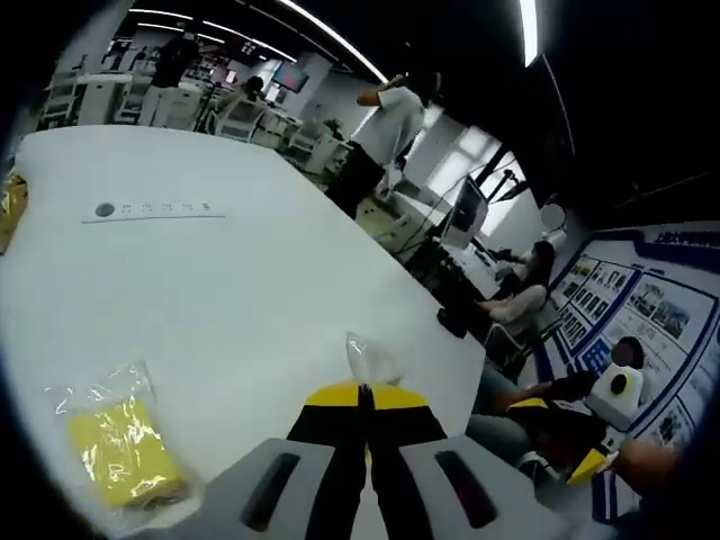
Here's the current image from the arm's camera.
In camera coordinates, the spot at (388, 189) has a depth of 3.81 m.
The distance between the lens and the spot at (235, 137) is 2.11 m.
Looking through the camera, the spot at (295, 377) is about 0.25 m away.
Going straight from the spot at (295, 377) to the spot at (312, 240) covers 0.33 m.
